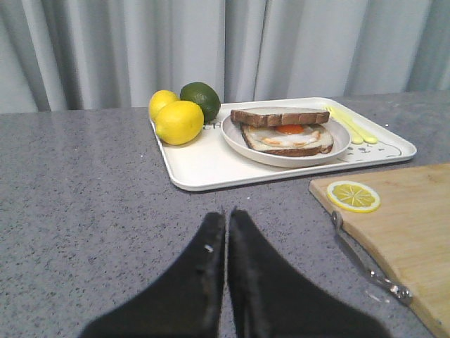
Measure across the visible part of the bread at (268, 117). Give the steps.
True size ≈ 15.1 cm
Opposite edges: (230, 117), (328, 117)
Apparent size = 328 - 230 = 98 px
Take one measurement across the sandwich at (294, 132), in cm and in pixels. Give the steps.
True size ≈ 13.6 cm
Opposite edges: (241, 132), (328, 132)
Apparent size = 328 - 241 = 87 px
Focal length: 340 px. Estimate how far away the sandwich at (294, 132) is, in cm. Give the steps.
Depth = focal length × true size / apparent size = 340 × 13.6 / 87 = 53.1 cm
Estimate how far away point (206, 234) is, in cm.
10.1
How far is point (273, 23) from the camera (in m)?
0.67
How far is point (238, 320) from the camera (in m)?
0.09
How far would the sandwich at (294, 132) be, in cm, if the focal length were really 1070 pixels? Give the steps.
Depth = focal length × true size / apparent size = 1070 × 13.6 / 87 = 167.3 cm
